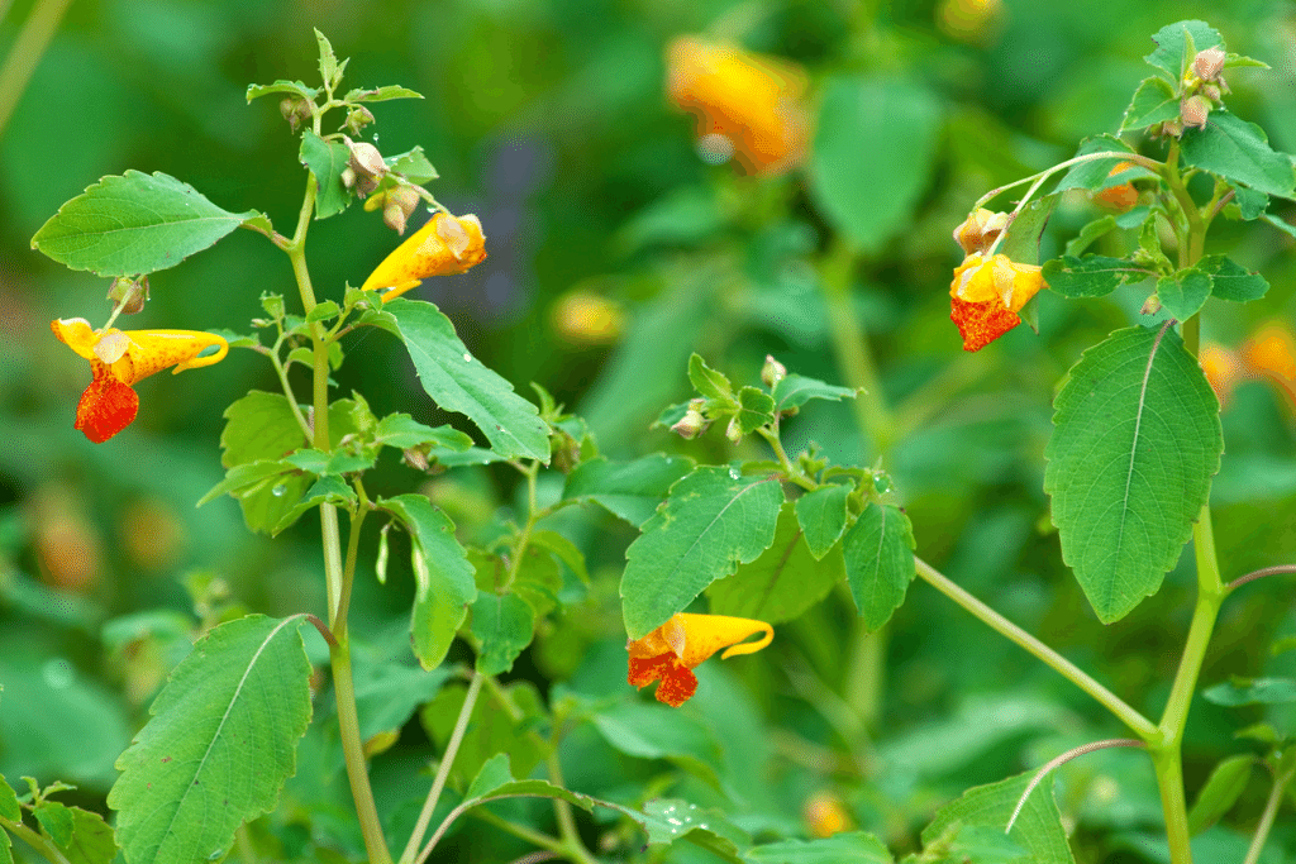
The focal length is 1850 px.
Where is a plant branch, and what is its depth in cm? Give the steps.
Pixel: (1040, 653)
Edges: (914, 559), (1157, 736)
Size in pixels = √((1157 - 914)² + (736 - 559)²) = 301 px
Physical size ≈ 4.9 cm
Depth = focal length · physical size / size in pixels = 1850 · 4.9 / 301 = 30.1 cm
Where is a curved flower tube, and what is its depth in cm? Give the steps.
Pixel: (127, 368)
Edges: (76, 404), (218, 335)
Size in pixels = √((218 - 76)² + (404 - 335)²) = 158 px
Physical size ≈ 2.4 cm
Depth = focal length · physical size / size in pixels = 1850 · 2.4 / 158 = 28.1 cm
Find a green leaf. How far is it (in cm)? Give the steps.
Pixel: (1130, 464)
Edges: (1108, 623), (1148, 332)
Size in pixels = √((1148 - 1108)² + (623 - 332)²) = 294 px
Physical size ≈ 4.5 cm
Depth = focal length · physical size / size in pixels = 1850 · 4.5 / 294 = 28.3 cm
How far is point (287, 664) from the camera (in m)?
0.28
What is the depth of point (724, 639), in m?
0.30
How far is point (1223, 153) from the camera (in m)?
0.28
